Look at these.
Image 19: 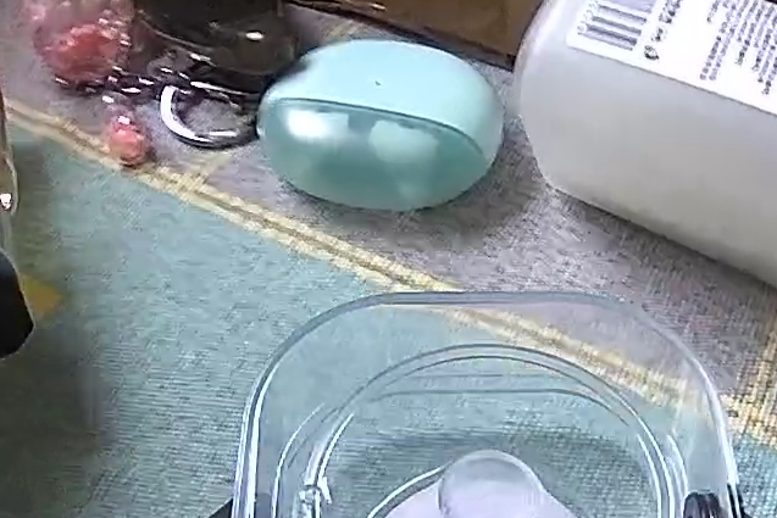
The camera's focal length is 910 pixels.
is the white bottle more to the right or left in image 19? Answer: right
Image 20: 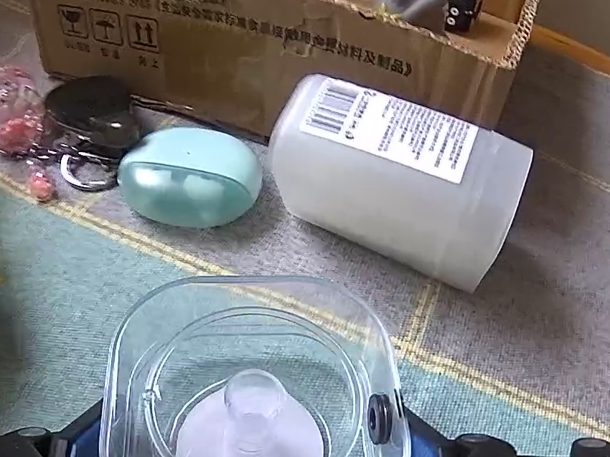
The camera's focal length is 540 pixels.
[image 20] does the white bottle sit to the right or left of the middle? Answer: right
